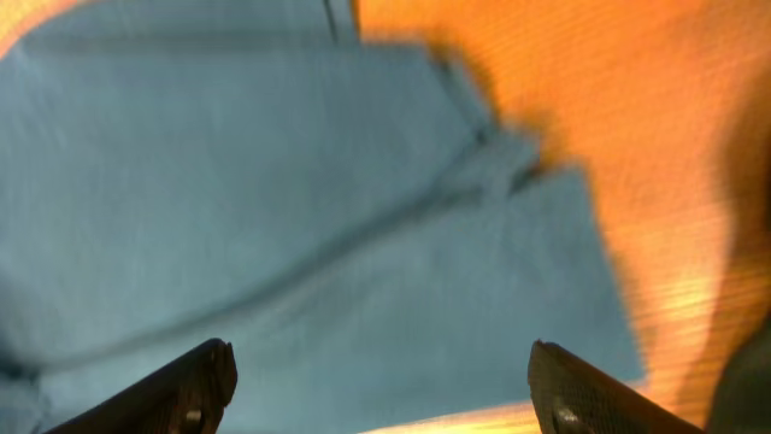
Project the fingertip-to-cloth near (274, 194) vector onto the approach axis: how long is it?
=> Along the gripper's pointing direction, the cloth near (274, 194) lies ahead of the fingertips by 15.5 centimeters.
The cloth near (274, 194): left or right of the hand?
=> To center on the cloth near (274, 194), the arm must translate left.
